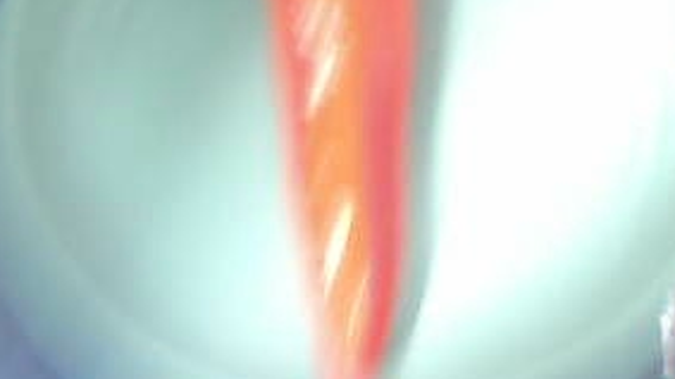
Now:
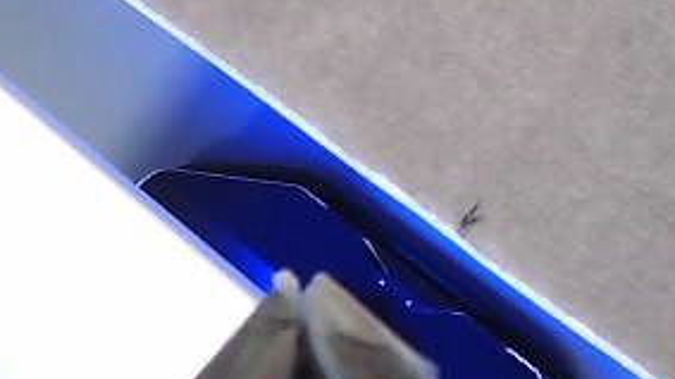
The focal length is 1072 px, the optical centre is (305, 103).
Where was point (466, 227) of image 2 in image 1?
out of view
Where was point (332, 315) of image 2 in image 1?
moved
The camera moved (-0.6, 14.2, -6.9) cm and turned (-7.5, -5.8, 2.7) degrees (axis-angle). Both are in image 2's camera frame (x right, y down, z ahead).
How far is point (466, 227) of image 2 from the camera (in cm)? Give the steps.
In image 1: out of view, so can't triangulate
Depth ≈ 32.2 cm
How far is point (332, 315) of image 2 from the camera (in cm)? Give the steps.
In image 1: it moved, so can't triangulate
Depth ≈ 12.0 cm
